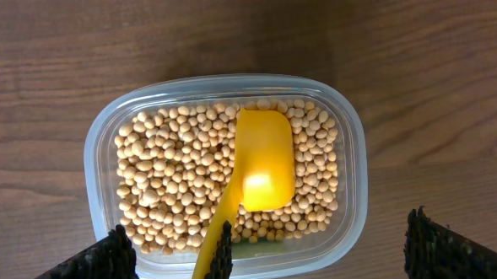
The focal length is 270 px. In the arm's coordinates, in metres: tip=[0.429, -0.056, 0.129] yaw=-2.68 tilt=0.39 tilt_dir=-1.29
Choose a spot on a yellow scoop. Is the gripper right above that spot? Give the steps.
Yellow scoop: pixel (261, 184)
Going straight down, the gripper lands at: (253, 205)
Gap right in the image ≈ 0.004 m
Gap up in the image ≈ 0.013 m
Image right, in the arm's axes = (cos(yaw), sin(yaw)) = (cos(-2.68), sin(-2.68)) = (-0.895, -0.445)
Image up, in the arm's axes = (-sin(yaw), cos(yaw)) = (0.445, -0.895)
Move = gap right × image right + gap up × image up = 0.004 × (-0.895, -0.445) + 0.013 × (0.445, -0.895) = (0.002, -0.013) m
Target = tip + move = (0.429, -0.056) + (0.002, -0.013) = (0.431, -0.069) m
Distance to move = √(0.002² + (-0.013)²) = 0.013 m
Lined up (within 0.02 m)? 0.013 < 0.02, so yes
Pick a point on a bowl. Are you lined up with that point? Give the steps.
Bowl: pixel (267, 260)
Going straight down, the gripper lands at: (253, 205)
Gap right in the image ≈ 0.009 m
Gap up in the image ≈ -0.037 m
Image right, in the arm's axes = (cos(yaw), sin(yaw)) = (cos(-2.68), sin(-2.68)) = (-0.895, -0.445)
Image up, in the arm's axes = (-sin(yaw), cos(yaw)) = (0.445, -0.895)
Move = gap right × image right + gap up × image up = 0.009 × (-0.895, -0.445) + (-0.037) × (0.445, -0.895) = (-0.025, 0.029) m
Target = tip + move = (0.429, -0.056) + (-0.025, 0.029) = (0.404, -0.027) m
Distance to move = √((-0.025)² + 0.029²) = 0.038 m
Lined up (within 0.02 m)? 0.038 ≥ 0.02, so no
